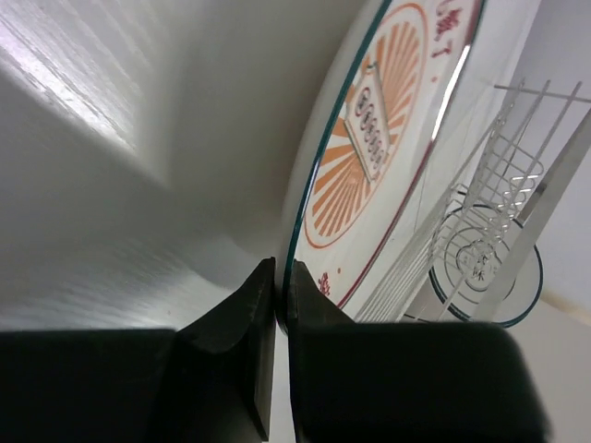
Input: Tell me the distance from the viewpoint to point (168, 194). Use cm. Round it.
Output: 11 cm
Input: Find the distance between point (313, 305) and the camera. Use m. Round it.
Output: 0.09 m
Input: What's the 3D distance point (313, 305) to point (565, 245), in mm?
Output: 930 mm
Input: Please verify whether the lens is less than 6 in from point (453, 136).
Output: No
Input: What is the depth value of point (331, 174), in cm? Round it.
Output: 17 cm
